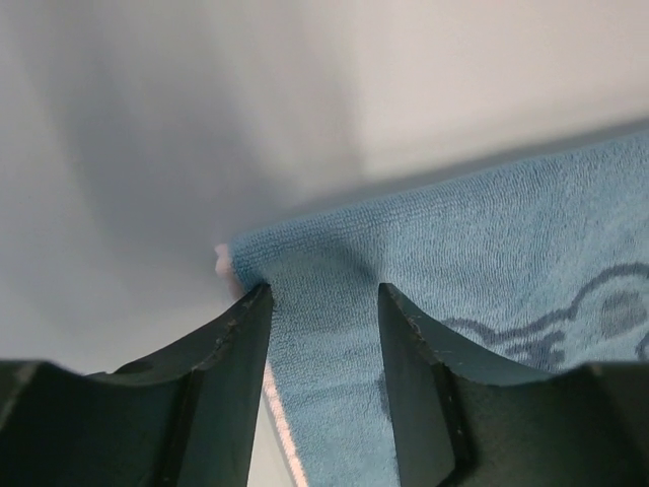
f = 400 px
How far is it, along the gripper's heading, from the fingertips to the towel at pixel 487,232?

Approximately 23 mm.

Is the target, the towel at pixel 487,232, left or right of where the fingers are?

Right.

